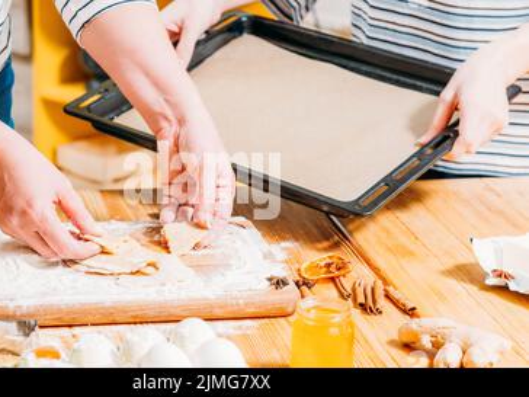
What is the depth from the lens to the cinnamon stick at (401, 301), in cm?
150.9
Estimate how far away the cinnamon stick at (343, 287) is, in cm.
154.2
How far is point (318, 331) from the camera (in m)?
1.36
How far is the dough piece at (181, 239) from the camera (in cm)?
156.3
